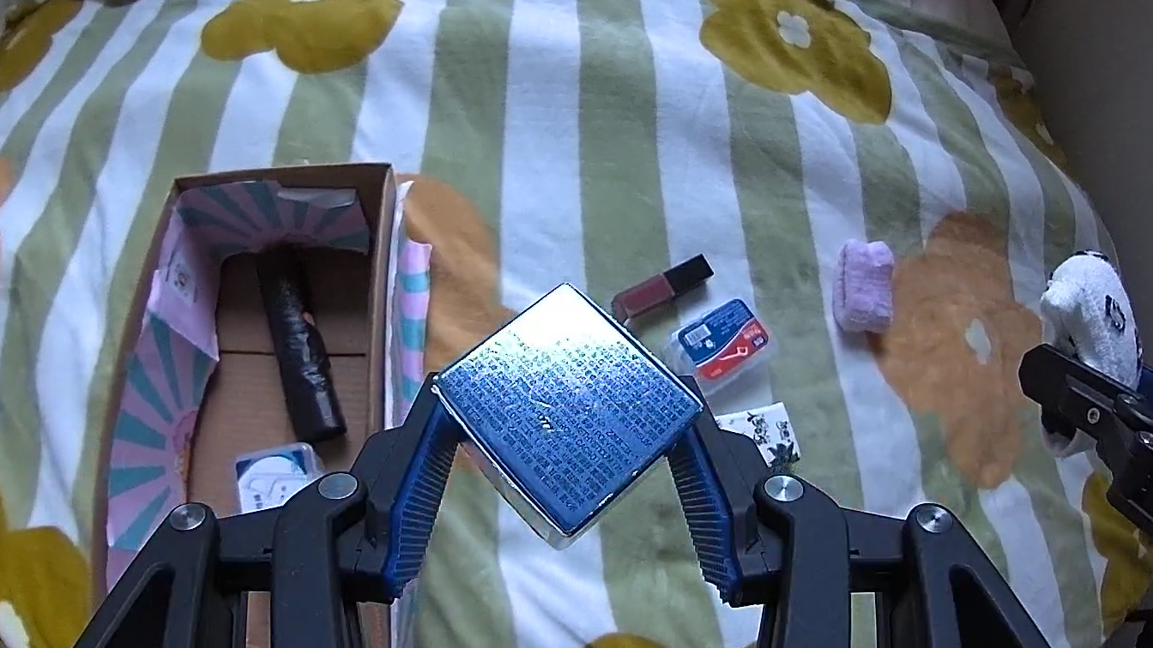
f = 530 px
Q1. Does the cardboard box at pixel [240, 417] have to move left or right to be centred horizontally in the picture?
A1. right

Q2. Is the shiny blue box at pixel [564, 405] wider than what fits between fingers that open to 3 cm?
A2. yep

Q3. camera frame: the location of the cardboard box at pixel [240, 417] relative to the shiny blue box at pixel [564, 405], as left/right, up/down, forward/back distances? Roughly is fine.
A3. left: 23 cm / down: 9 cm / forward: 21 cm

